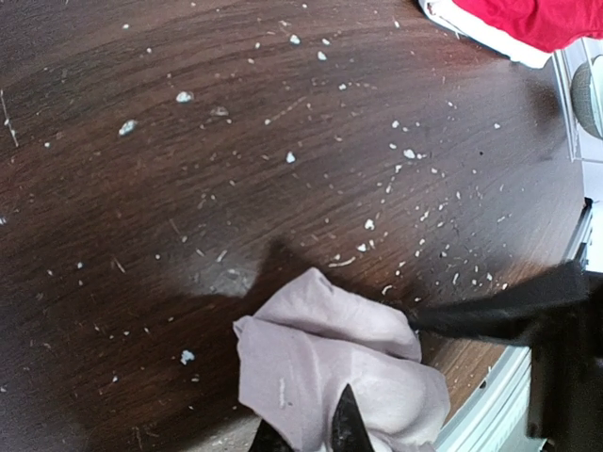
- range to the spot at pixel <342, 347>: 8.9 cm
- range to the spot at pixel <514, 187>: 20.4 cm
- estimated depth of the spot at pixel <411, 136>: 13.5 cm
